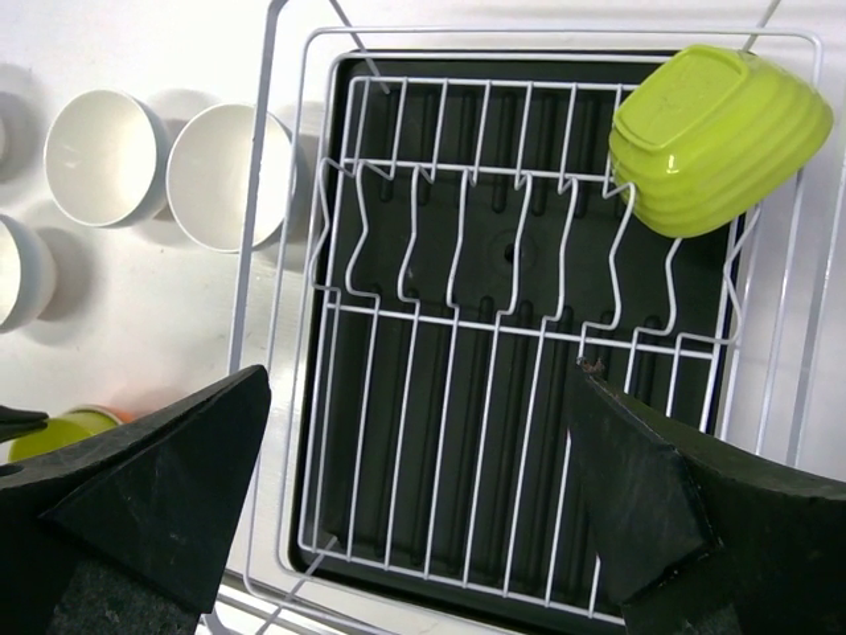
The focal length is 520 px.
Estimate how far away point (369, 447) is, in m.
0.390
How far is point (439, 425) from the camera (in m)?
0.377
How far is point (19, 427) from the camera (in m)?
0.392
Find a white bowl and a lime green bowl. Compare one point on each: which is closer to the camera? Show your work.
White bowl: at (107, 148), depth ~ 47.0 cm
Lime green bowl: at (721, 125), depth ~ 24.8 cm
Comparison: 24.8 < 47.0
Closer: lime green bowl
